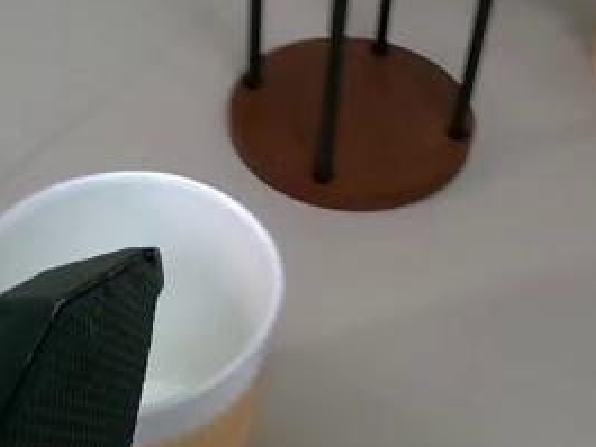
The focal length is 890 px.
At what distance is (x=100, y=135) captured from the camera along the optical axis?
1.240 feet

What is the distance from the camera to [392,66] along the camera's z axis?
16.06 inches

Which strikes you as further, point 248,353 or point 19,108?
point 19,108

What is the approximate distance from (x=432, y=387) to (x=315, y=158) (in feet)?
0.352

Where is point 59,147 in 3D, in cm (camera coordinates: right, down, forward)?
(-9.8, -3.2, 37.3)

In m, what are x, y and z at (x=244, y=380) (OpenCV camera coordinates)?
(-0.013, 0.039, 0.222)

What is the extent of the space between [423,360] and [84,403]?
23.1 centimetres

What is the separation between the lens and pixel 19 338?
0.076m

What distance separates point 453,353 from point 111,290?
0.228 metres

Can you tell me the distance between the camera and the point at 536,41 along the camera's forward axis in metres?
0.428

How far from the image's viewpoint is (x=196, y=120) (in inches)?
15.21

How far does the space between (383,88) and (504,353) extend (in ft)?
0.472

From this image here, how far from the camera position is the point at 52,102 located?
15.49 inches

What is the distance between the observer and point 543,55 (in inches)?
16.58

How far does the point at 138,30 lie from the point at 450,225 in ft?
0.618

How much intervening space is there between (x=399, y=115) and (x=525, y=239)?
0.081m

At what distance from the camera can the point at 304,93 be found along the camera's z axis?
0.391m

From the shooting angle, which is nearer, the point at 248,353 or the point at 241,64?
the point at 248,353

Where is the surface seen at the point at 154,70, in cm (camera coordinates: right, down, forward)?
(-6.5, -7.0, 41.0)

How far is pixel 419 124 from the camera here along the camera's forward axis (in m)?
0.379
